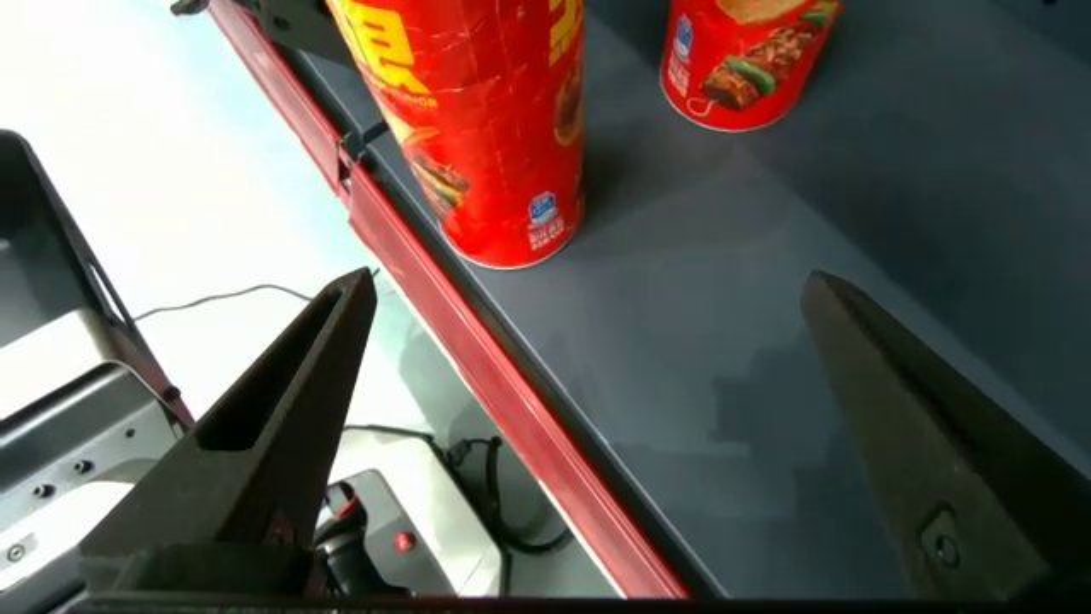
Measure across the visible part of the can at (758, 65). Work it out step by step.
True span ≈ 6.4 cm
Endpoints: (662, 65), (813, 65)
Span in pixels = 813 − 662 = 151 px
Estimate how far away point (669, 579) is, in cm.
19.6
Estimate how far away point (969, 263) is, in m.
0.231
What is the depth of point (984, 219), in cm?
23.7
